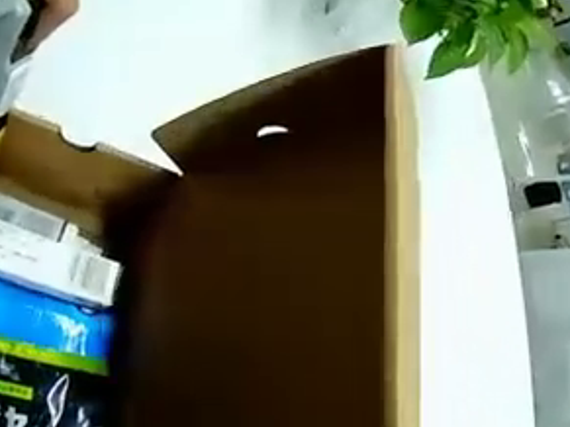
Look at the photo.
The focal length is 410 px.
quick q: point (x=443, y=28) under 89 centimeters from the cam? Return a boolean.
True
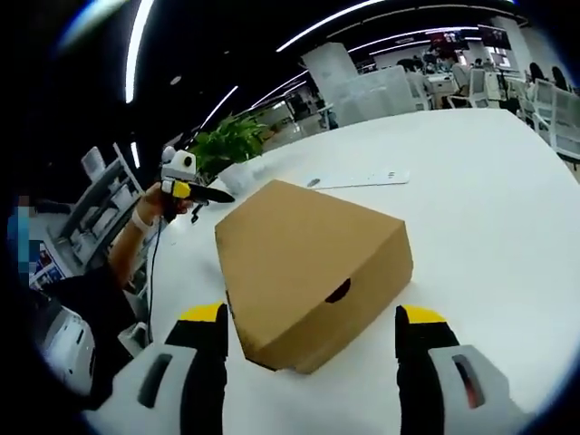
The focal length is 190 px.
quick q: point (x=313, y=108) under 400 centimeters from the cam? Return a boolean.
False
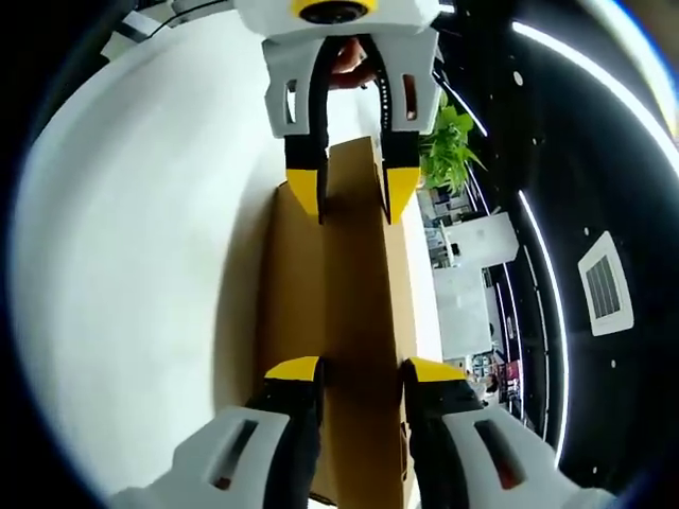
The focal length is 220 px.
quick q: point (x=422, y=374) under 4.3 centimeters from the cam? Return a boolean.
False
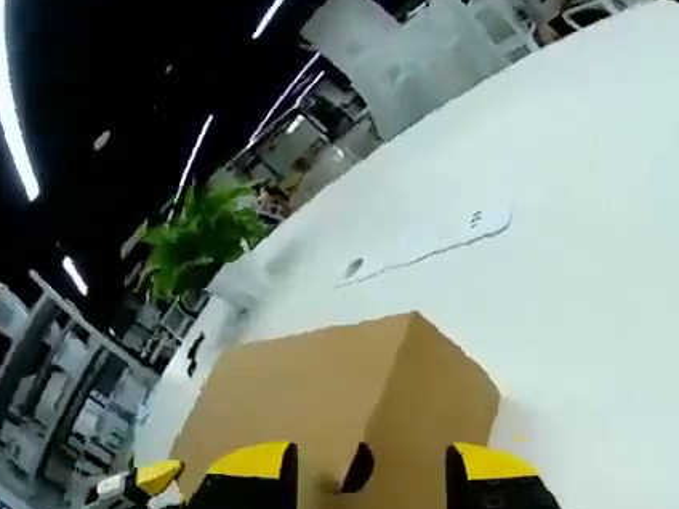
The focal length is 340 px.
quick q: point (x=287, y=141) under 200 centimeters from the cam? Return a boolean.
False
